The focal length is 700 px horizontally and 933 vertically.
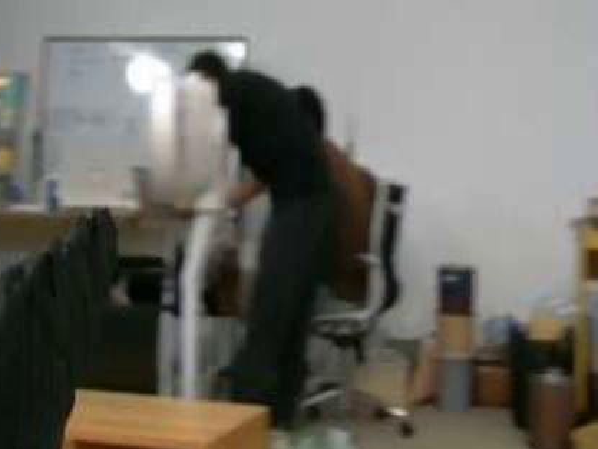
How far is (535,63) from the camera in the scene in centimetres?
396.8

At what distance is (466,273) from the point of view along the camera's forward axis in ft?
11.651

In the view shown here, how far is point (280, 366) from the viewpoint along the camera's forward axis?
8.851ft

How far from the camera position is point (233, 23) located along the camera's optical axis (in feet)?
14.802

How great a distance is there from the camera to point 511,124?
3.982 meters

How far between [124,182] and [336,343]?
110.5 cm

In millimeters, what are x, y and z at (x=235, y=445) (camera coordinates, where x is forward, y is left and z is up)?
(1327, 116, -312)

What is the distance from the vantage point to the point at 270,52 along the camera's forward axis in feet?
14.511

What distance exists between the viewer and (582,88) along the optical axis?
3882mm

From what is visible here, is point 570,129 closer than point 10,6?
Yes

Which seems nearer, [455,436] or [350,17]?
[455,436]

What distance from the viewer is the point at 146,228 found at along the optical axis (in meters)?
2.836

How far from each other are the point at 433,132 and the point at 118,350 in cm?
283.9

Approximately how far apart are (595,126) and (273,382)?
2.318 m

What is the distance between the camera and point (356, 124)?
4240 millimetres

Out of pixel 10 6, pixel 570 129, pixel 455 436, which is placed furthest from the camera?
pixel 10 6

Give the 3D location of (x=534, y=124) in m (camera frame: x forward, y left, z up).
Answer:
(3.944, -1.368, 0.443)

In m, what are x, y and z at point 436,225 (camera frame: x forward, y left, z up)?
(4.060, -0.820, 0.001)

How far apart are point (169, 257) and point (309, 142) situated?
0.691 m

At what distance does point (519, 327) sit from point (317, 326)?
1299mm

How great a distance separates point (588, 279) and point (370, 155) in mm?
1435

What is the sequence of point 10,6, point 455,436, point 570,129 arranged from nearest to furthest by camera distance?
point 455,436, point 570,129, point 10,6
